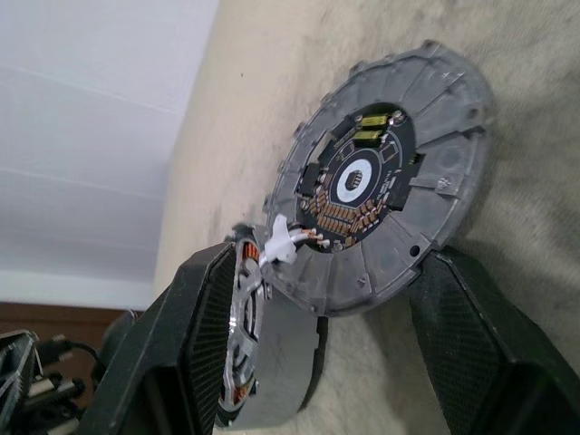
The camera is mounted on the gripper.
**Question:** Let me know the depth of the spot at (401,240).
Options: 17.7 cm | 4.9 cm | 33.8 cm | 9.3 cm
**Answer:** 9.3 cm

**Question:** Calculate the distance from the spot at (550,150) to the spot at (536,300).
Options: 6.9 cm | 3.4 cm | 1.7 cm | 13.9 cm
**Answer:** 3.4 cm

**Question:** Is the spot at (550,150) at less than 3 cm from the camera?
Options: No | Yes
**Answer:** No

**Question:** Tell me the distance between the camera and the spot at (536,300).
Options: 4.1 cm | 7.8 cm | 2.1 cm
**Answer:** 7.8 cm

**Question:** Compare the depth of the spot at (408,168) and the spot at (510,319). Which is farther?
Options: the spot at (408,168) | the spot at (510,319)
**Answer:** the spot at (408,168)

**Question:** which is nearer, the spot at (501,169) or the spot at (391,21)
Options: the spot at (391,21) | the spot at (501,169)
**Answer:** the spot at (501,169)

**Question:** What is the direct line distance between the spot at (510,319) and the spot at (391,21)?
Options: 25.6 cm | 12.8 cm
**Answer:** 12.8 cm

